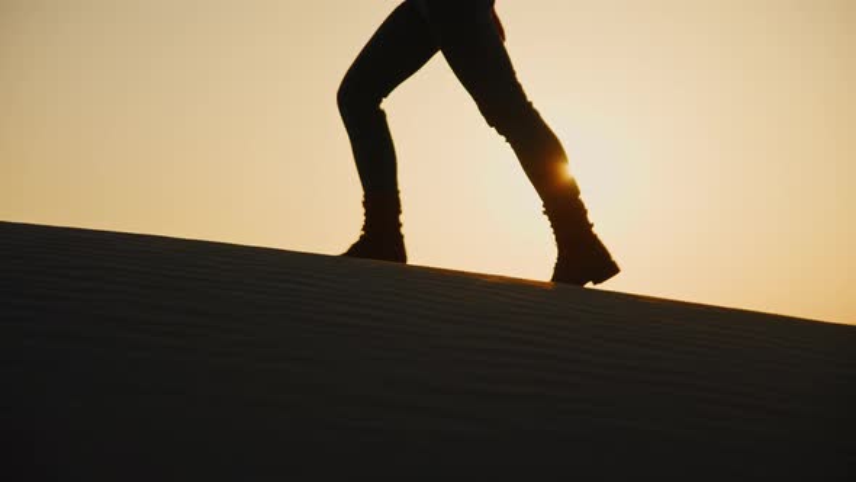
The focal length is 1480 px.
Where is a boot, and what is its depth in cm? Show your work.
Position in the image: (578, 244)
Edge pixels: (559, 199), (595, 283)
Size in pixels = √((595 - 559)² + (283 - 199)²) = 91 px
Actual size ≈ 25.0 cm
Distance = focal length · actual size / size in pixels = 1480 · 25.0 / 91 = 406.6 cm
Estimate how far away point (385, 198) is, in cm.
435.6
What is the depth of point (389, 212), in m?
4.366
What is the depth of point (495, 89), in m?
3.924
